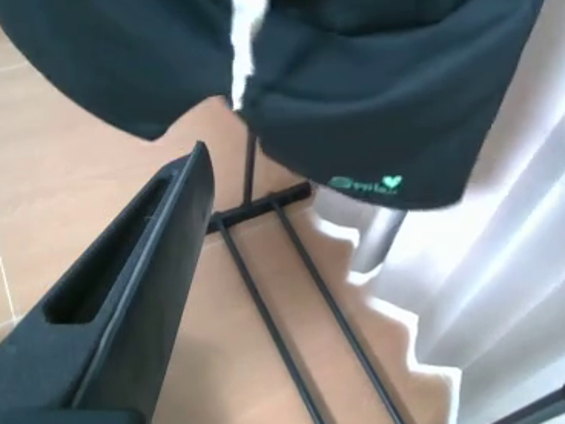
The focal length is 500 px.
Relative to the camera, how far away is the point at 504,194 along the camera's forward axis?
0.79m

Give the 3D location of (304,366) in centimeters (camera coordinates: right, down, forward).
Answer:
(5.7, 37.1, 121.5)

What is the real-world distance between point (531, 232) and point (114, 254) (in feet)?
2.38

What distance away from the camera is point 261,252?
4.511 feet

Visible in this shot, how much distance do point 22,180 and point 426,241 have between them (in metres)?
1.11

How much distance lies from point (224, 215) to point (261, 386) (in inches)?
17.99

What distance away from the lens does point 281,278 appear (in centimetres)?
133.5

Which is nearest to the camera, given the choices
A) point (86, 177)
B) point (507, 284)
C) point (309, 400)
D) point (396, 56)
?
point (396, 56)

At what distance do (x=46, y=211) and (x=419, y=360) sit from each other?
1044mm

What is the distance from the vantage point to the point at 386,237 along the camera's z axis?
1129 mm

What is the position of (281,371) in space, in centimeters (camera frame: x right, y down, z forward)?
(0.2, 37.7, 120.9)

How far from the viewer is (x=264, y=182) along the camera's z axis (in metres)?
1.50

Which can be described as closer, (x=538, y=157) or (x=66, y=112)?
(x=538, y=157)

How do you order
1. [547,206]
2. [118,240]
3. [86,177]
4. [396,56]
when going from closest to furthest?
[118,240]
[396,56]
[547,206]
[86,177]

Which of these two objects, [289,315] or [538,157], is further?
[289,315]

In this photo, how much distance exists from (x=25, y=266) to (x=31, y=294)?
0.08 meters

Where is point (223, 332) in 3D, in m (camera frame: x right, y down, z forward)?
(-0.139, 0.292, 1.253)

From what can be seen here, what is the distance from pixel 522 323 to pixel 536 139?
0.40 meters

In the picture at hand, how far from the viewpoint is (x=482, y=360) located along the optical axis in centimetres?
106.4

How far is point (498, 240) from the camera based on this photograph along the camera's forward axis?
791 mm

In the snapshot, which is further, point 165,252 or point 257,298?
point 257,298

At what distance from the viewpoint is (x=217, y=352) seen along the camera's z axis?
1.23 m

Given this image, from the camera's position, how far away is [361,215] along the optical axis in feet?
4.32
